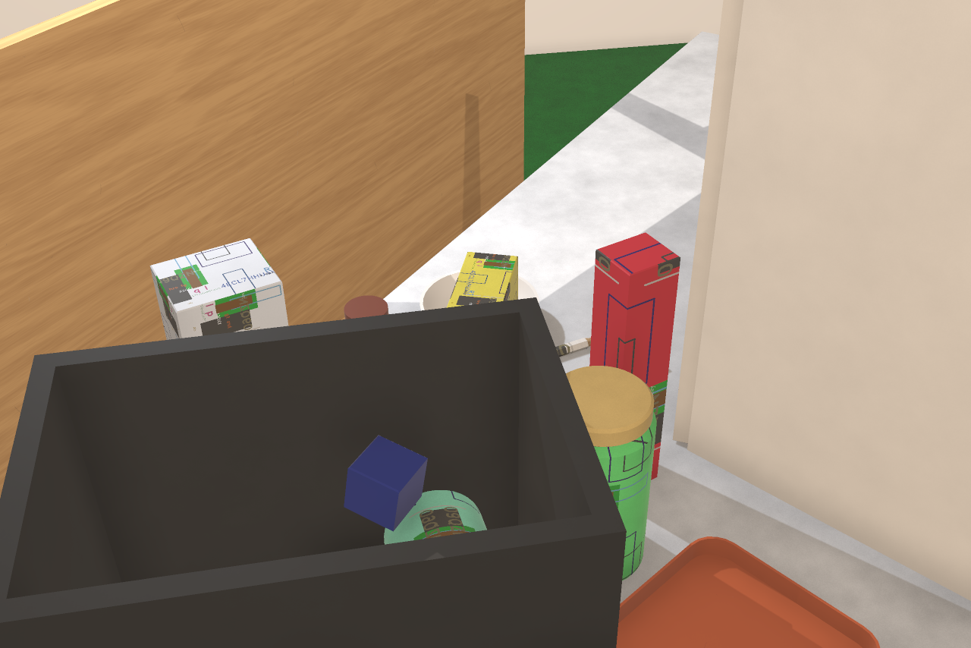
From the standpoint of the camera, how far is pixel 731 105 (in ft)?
2.367

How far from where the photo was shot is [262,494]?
72.7 cm

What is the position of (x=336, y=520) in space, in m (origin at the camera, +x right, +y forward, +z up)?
(-0.101, 0.753, -0.133)

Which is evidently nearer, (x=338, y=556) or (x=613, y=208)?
(x=338, y=556)

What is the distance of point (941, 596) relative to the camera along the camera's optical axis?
2.542 feet

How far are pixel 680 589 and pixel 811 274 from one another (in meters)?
0.237

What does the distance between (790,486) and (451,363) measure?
30.7 centimetres

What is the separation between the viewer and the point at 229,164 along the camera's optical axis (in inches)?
50.53

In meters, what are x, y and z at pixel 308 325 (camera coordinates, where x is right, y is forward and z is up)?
(-0.107, 0.670, -0.001)

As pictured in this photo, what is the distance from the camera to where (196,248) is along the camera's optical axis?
127.9 cm

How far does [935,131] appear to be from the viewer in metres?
0.635

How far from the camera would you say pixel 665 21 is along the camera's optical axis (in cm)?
377.8

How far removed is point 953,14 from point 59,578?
56.8 centimetres

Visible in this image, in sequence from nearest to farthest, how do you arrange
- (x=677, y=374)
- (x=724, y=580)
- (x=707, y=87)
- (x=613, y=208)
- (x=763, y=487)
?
1. (x=724, y=580)
2. (x=763, y=487)
3. (x=677, y=374)
4. (x=613, y=208)
5. (x=707, y=87)

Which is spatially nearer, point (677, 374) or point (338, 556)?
point (338, 556)

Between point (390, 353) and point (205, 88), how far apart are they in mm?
649

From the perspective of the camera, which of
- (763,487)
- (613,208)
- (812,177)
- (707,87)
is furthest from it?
(707,87)

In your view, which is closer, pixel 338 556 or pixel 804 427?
pixel 338 556

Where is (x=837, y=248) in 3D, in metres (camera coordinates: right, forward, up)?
(0.227, 0.715, 0.049)

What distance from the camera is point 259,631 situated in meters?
0.526

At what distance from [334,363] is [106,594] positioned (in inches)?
8.40

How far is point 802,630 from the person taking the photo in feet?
2.458

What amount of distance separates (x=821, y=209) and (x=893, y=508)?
227 millimetres
